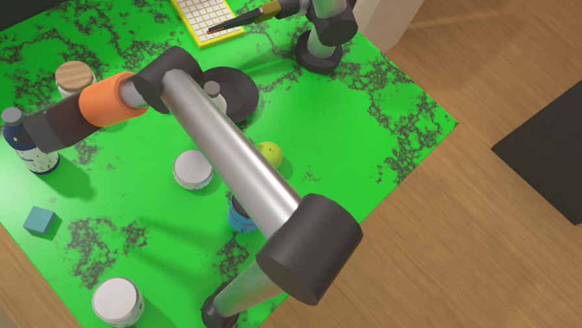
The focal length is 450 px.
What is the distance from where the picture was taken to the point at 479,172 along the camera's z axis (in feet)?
7.475

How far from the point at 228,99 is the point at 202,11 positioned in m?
0.263

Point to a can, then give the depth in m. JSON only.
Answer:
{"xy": [118, 302], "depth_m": 0.741}

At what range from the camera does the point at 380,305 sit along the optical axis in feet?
6.193

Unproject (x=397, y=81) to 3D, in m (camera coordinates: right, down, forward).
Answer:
(0.287, -0.224, 1.205)

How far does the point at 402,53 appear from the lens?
8.237 ft

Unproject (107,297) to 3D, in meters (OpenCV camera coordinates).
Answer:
(-0.304, 0.220, 0.741)

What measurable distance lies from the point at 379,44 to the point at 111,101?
1.919 meters

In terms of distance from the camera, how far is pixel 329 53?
3.712 feet

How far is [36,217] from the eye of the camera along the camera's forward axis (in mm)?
851

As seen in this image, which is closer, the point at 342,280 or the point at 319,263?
the point at 319,263

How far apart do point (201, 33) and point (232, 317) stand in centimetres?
70.1

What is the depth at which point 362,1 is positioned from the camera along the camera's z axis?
5.868 feet

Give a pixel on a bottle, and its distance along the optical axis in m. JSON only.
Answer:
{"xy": [27, 150], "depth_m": 0.814}

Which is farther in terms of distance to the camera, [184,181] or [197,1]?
[197,1]

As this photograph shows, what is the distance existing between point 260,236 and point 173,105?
542 mm

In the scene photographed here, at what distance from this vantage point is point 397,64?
8.099ft

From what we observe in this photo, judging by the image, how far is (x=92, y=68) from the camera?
1035mm

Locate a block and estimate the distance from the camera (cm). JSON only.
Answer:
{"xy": [39, 220], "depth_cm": 85.0}

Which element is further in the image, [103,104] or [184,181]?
[184,181]
